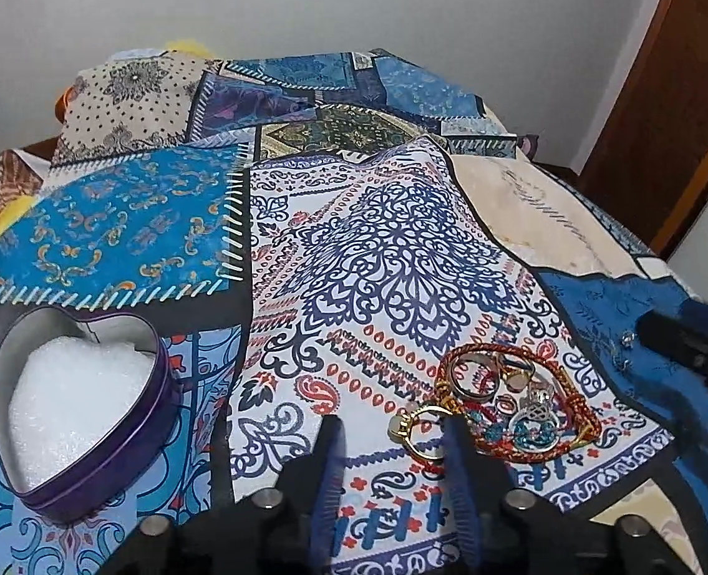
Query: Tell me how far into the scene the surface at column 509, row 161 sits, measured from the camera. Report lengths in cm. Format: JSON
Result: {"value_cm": 40.7}
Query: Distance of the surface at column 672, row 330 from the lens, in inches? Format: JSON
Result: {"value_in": 4.8}
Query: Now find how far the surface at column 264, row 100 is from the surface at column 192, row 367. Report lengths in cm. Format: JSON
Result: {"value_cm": 53.8}
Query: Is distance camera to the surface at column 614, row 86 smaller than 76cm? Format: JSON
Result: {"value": false}
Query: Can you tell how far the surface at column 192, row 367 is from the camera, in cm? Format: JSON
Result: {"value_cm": 18.0}
